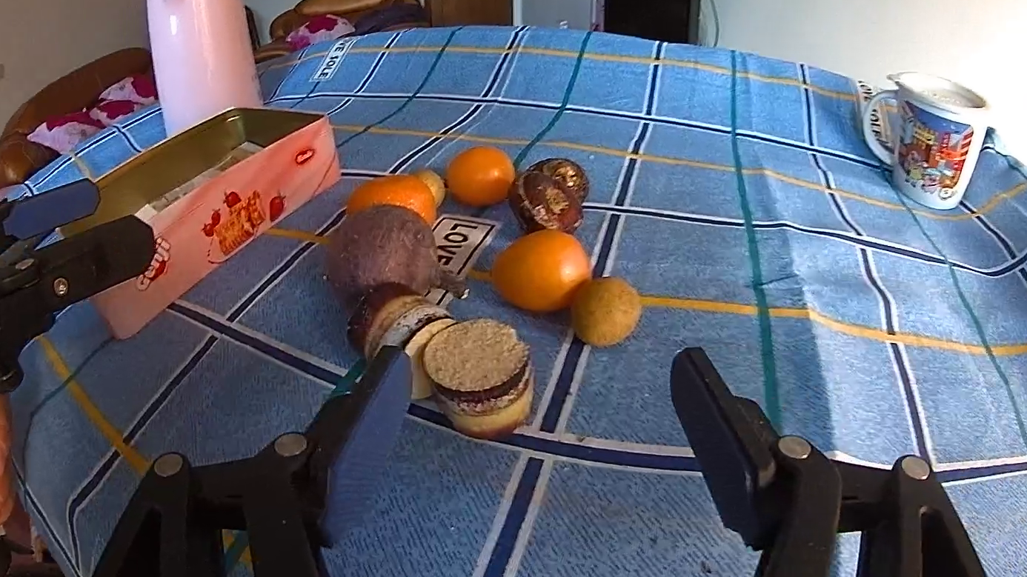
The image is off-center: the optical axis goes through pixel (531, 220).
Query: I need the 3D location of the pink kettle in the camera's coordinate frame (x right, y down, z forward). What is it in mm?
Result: -373, -200, 372
